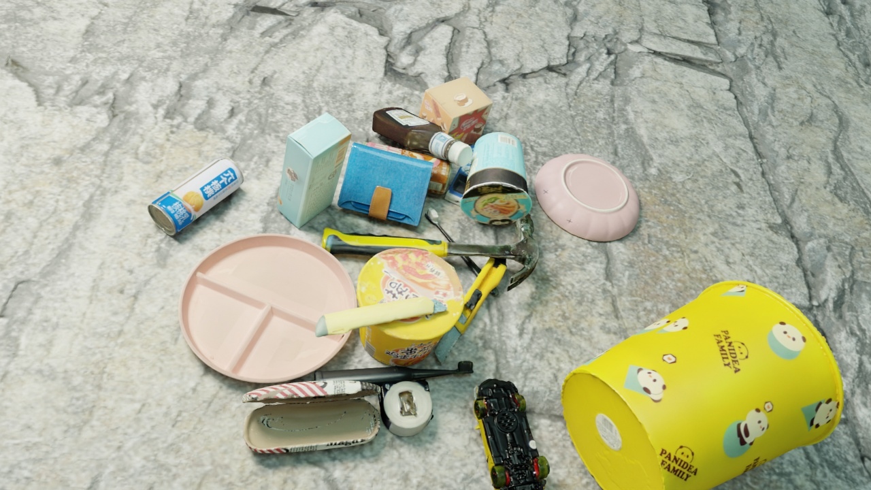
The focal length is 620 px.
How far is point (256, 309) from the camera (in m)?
0.824
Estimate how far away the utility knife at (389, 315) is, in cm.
74.5
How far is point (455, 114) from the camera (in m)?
1.048
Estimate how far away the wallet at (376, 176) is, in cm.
97.0
